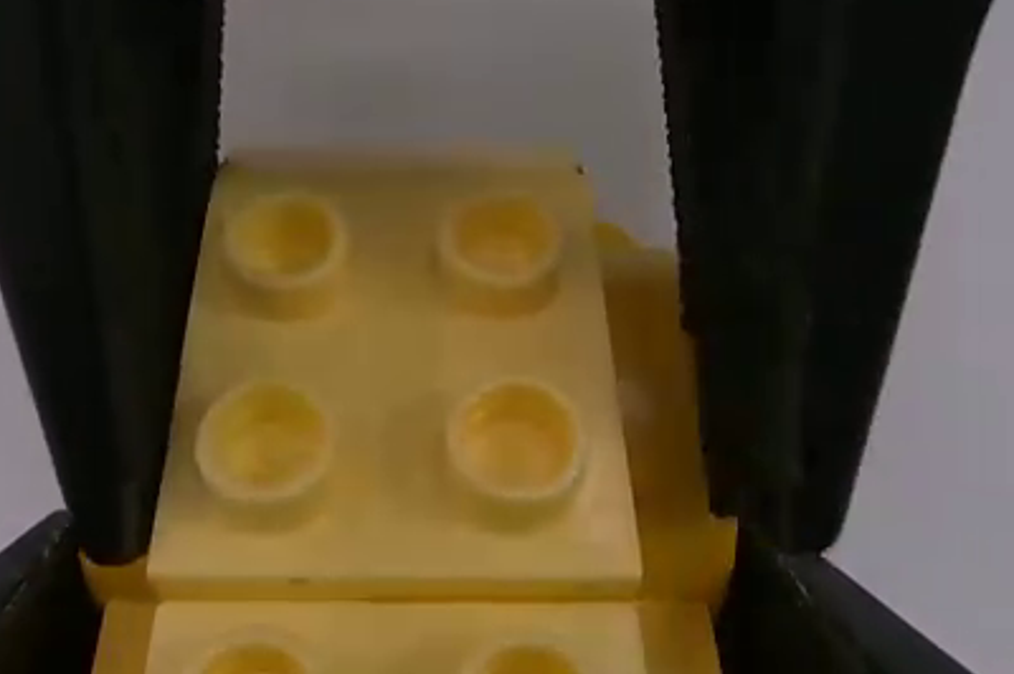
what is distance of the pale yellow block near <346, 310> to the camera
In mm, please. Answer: That's 73mm.
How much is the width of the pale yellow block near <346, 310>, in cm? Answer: Just about 3.1cm.
